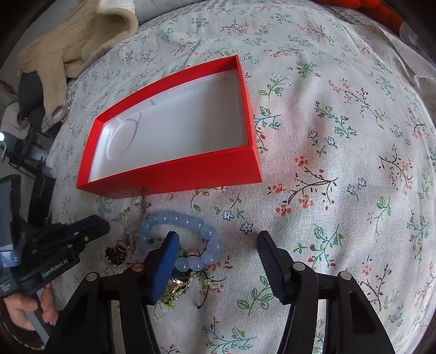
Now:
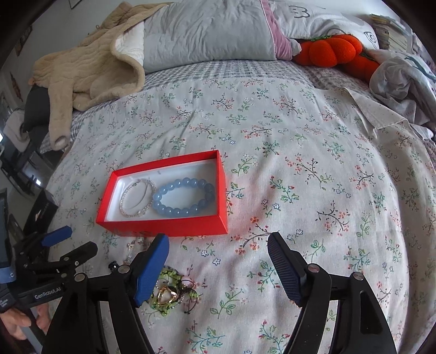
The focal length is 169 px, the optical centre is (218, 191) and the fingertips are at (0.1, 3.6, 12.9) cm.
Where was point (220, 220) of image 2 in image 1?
[252, 154]
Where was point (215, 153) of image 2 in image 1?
[234, 60]
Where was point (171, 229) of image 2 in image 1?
[174, 177]
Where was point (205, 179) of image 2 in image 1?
[222, 97]
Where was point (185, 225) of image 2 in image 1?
[195, 168]
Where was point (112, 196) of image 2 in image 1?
[96, 149]
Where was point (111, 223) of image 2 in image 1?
[96, 183]
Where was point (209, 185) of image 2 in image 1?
[229, 103]
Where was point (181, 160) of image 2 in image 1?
[183, 79]
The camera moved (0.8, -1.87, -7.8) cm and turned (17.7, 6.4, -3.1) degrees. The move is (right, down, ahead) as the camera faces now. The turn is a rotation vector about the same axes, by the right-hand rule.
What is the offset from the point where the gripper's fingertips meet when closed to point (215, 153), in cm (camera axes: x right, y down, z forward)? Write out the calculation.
In image 1: (234, 60)
Lens distortion: too large to triangulate
Estimated depth ~ 21.3 cm
Right of the camera = (x - centre x) * depth / focal length = (215 - 218) * 21.3 / 169 = -0.4 cm
Down from the camera = (y - centre y) * depth / focal length = (153 - 191) * 21.3 / 169 = -4.8 cm
From the fingertips = (right, down, depth) - fingertips = (-0.4, -4.8, 21.3) - (0.1, 3.6, 12.9) = (-0.5, -8.4, 8.4) cm
Is that point where the fingertips would close? no
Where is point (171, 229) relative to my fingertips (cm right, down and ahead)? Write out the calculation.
In image 1: (174, 177)
Lens distortion: small
With the camera's turn undone = (174, 177) rotated by (-17.7, -6.4, 3.1) degrees = (151, 227)
Parallax in x = 151 - 171 = -20 px
Pixels from centre = 151 - 218 = -67 px
Depth = (focal length * move right - pixels from centre * move ahead) / parallax = (169 * 0.8 - (-67) * (-7.8)) / (-20) = (135.2 - 522.6) / (-20) = -387.4 / (-20) = 19.4 cm
Right of the camera ~ -5.7 cm
Down from the camera ~ 4.5 cm
From the fingertips = (right, down, depth) - fingertips = (-5.7, 4.5, 19.4) - (0.1, 3.6, 12.9) = (-5.8, 0.9, 6.5) cm
Is that point where the fingertips would close? no
